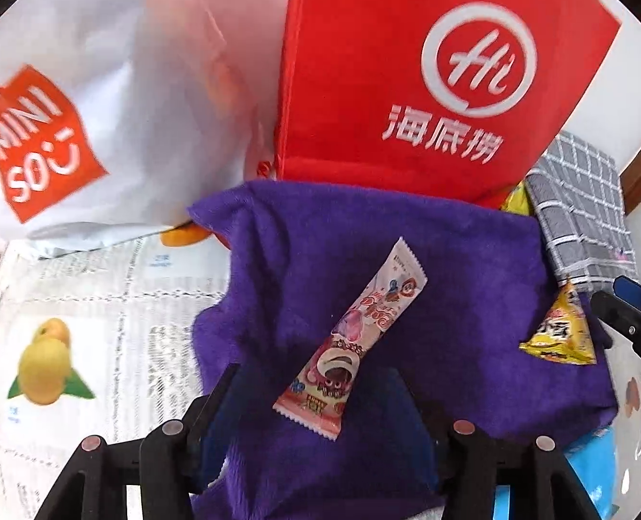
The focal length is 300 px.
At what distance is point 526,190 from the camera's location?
0.823ft

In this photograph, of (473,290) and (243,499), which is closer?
(243,499)

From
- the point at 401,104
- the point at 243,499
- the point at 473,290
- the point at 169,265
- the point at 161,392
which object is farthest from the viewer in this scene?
the point at 473,290

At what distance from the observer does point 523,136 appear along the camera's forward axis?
0.587 feet

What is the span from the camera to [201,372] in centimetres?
13.2

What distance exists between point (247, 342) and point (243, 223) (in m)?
0.074

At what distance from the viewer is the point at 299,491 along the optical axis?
10.9cm

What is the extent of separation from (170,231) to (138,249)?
28 millimetres

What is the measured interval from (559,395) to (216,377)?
27.5cm

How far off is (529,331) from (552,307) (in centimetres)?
3.1

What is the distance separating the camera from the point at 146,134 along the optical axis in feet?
0.407

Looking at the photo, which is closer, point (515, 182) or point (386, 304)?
point (386, 304)

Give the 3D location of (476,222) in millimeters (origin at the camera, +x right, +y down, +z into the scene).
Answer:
(137, -37, 234)

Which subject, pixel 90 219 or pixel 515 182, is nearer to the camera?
pixel 90 219

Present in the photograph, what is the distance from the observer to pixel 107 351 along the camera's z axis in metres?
0.146

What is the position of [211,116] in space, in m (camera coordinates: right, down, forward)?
(-0.064, -0.088, 0.155)

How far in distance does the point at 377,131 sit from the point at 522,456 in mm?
191

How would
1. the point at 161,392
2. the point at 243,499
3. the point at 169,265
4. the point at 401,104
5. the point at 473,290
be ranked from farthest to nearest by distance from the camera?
the point at 473,290 > the point at 169,265 > the point at 401,104 > the point at 161,392 > the point at 243,499

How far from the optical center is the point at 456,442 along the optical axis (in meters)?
0.064

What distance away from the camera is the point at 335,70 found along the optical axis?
142 millimetres

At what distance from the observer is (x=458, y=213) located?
0.228 m

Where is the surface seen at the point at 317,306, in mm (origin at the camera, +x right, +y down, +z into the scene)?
(-2, 30, 188)

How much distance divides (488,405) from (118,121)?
0.926ft
